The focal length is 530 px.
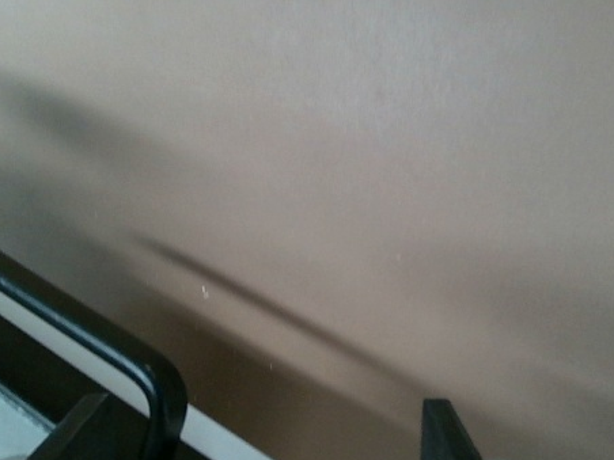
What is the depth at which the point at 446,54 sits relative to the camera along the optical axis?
25.8 centimetres

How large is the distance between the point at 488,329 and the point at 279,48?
187mm

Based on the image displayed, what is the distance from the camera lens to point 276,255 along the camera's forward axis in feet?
1.001

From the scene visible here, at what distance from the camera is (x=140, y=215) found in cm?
34.0

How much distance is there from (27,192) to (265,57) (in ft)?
0.683

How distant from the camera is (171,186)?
0.328 m

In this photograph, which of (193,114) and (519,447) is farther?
(193,114)

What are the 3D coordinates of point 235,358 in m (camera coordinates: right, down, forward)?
(-0.044, 0.079, 0.323)

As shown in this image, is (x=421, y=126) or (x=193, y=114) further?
(x=193, y=114)

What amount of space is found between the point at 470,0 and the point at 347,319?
6.92 inches

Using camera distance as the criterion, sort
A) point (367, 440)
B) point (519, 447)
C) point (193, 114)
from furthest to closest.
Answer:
point (193, 114) > point (367, 440) > point (519, 447)

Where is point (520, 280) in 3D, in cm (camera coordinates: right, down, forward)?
(10.4, 2.4, 25.6)

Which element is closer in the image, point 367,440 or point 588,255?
point 588,255

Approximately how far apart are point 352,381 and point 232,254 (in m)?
0.101

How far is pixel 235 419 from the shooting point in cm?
32.9

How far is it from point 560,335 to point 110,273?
275 mm

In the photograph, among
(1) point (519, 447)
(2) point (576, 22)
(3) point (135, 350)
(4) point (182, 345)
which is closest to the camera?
(3) point (135, 350)

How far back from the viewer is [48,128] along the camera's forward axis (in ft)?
1.190

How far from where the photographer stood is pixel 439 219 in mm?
268

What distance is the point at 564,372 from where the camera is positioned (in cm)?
25.3

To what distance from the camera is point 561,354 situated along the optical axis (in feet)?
0.829

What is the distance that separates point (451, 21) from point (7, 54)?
30.9 cm

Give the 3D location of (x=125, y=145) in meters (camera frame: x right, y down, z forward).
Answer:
(-0.117, -0.055, 0.338)
